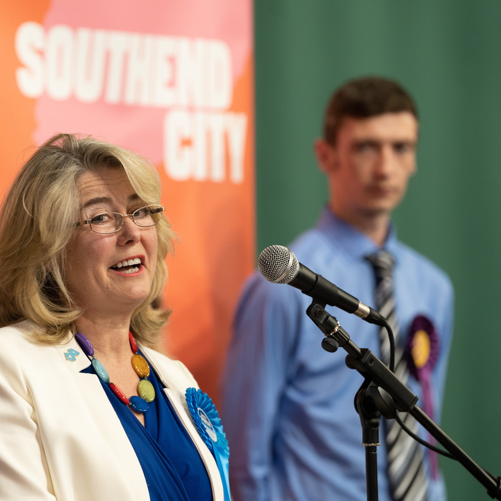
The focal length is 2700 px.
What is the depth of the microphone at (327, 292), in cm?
331.3
